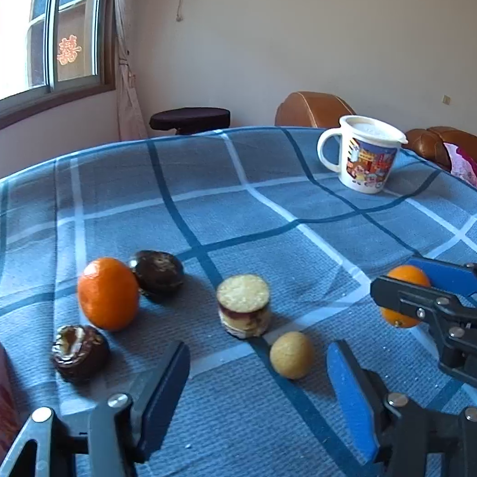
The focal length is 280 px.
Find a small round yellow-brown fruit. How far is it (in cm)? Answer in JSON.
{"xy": [292, 352], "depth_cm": 14.5}
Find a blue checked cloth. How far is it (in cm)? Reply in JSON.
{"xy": [257, 466], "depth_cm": 11.3}
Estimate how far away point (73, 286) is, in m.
0.191
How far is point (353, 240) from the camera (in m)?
0.270
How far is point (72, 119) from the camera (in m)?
1.238
